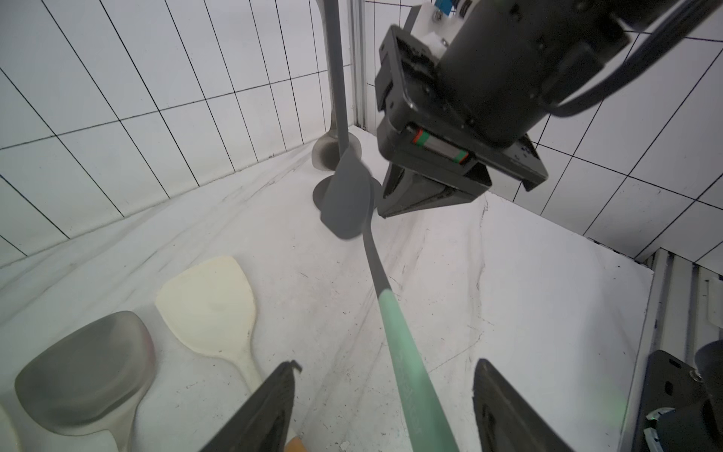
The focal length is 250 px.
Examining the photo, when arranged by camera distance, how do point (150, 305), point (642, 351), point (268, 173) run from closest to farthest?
1. point (642, 351)
2. point (150, 305)
3. point (268, 173)

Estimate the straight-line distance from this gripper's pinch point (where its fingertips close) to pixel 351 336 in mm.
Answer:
222

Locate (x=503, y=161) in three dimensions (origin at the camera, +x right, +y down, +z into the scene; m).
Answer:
(0.066, -0.031, 0.129)

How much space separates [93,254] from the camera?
389mm

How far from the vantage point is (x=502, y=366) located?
0.282 metres

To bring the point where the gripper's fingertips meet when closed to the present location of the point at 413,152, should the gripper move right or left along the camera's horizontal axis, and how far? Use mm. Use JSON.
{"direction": "right", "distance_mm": 19}

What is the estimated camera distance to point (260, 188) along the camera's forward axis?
0.503 meters

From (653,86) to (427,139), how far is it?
0.444 metres

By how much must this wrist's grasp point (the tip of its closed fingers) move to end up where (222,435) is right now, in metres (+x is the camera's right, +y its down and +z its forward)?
(-0.037, -0.003, -0.033)

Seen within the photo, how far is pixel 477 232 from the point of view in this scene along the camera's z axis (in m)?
0.421

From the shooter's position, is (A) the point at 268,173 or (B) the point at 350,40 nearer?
(A) the point at 268,173

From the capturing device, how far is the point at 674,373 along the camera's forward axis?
0.871 feet

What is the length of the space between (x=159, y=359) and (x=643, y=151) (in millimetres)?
699

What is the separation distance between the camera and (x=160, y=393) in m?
0.263

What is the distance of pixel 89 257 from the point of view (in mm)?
385

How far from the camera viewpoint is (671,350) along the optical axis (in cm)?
29.0

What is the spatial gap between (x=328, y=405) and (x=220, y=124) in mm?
540

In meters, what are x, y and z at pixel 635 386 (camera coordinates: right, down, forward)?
(0.274, 0.157, 0.266)

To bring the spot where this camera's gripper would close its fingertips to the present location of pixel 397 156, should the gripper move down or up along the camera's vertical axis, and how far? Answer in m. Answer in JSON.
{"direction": "up", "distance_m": 0.082}

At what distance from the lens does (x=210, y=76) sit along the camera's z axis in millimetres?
485

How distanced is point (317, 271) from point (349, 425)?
0.594 feet

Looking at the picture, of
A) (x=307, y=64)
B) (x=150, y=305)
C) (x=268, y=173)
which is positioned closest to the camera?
(x=150, y=305)

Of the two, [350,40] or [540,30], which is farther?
[350,40]

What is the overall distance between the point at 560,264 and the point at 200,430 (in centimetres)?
48.0

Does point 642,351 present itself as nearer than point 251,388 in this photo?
No

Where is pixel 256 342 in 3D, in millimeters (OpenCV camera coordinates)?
(-140, 129, 300)

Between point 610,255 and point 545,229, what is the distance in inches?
3.62
